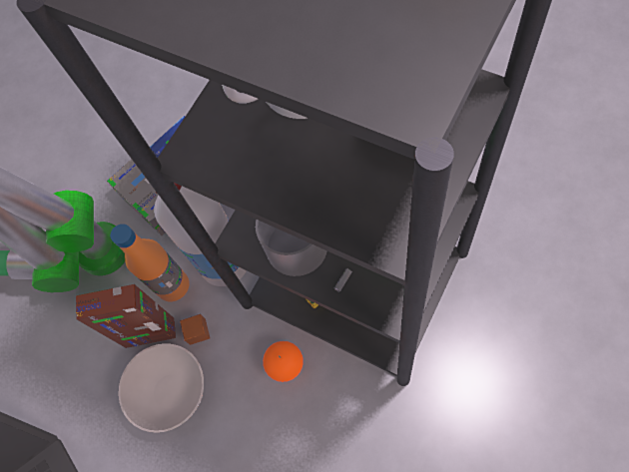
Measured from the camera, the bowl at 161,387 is 102.8 centimetres away.
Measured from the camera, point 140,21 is 40.4 centimetres away.
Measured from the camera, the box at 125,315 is 91.5 centimetres away.
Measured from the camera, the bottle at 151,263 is 95.0 centimetres away.
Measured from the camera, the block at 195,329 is 102.7 centimetres away.
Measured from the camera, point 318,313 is 103.6 centimetres away.
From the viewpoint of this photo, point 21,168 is 122.5 centimetres away.
